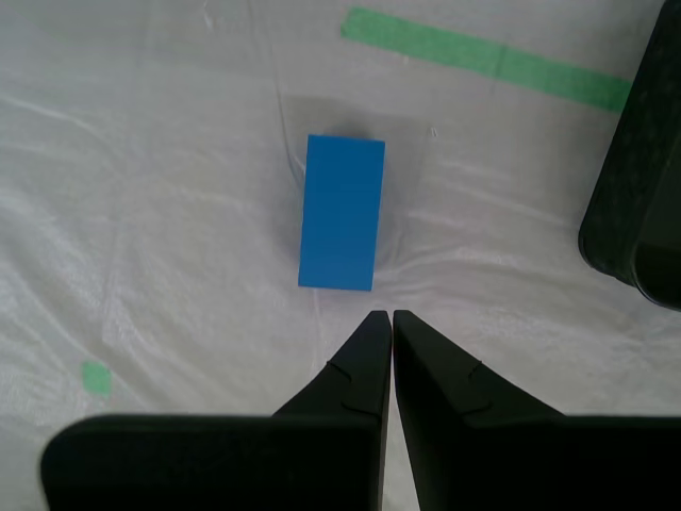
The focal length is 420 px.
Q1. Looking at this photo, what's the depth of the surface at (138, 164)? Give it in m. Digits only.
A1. 0.249

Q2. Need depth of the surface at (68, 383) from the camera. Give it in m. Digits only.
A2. 0.271

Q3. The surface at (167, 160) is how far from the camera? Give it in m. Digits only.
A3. 0.249

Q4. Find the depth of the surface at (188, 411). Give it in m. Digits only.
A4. 0.276

